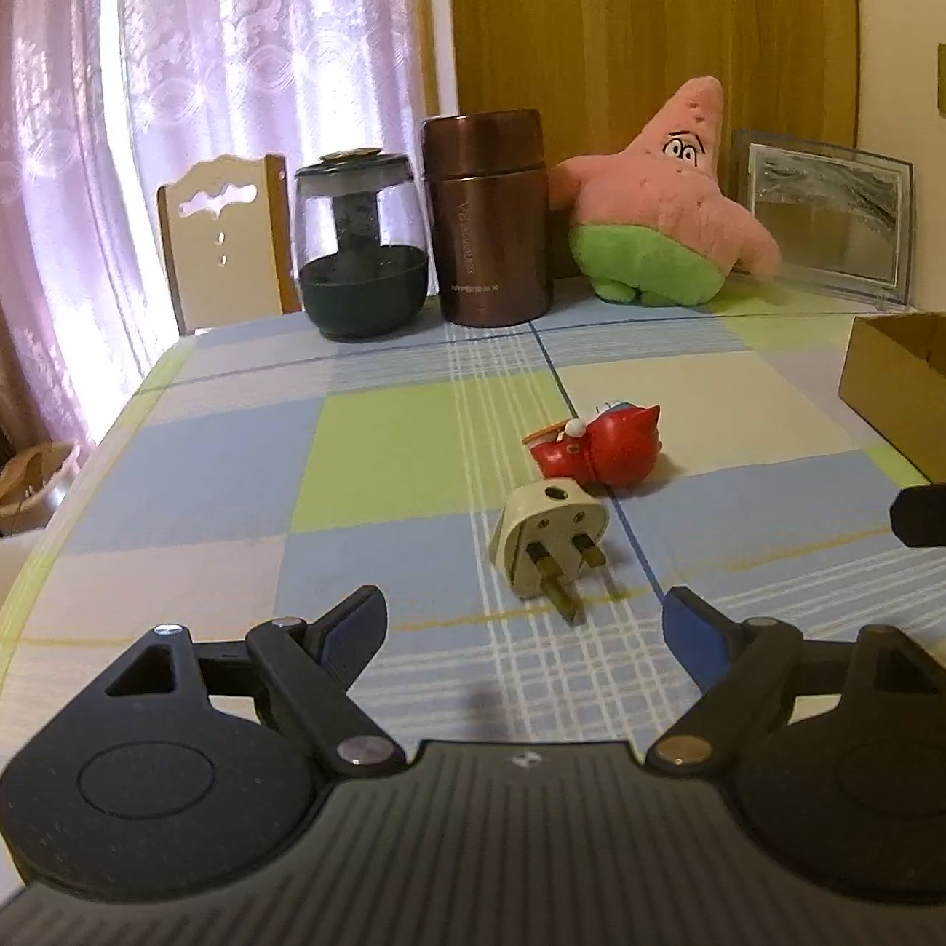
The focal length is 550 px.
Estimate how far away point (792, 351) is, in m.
0.415
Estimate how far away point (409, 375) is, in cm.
41.0
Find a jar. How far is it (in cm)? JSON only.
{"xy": [360, 244], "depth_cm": 44.2}
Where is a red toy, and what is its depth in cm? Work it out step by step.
Location: (615, 448)
Endpoints: (529, 448), (660, 443)
Size in pixels = sqrt((660 - 529)^2 + (448 - 443)^2) = 131 px
Actual size ≈ 6.8 cm
Depth = focal length * actual size / size in pixels = 550 * 6.8 / 131 = 28.5 cm
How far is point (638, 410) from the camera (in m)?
0.270
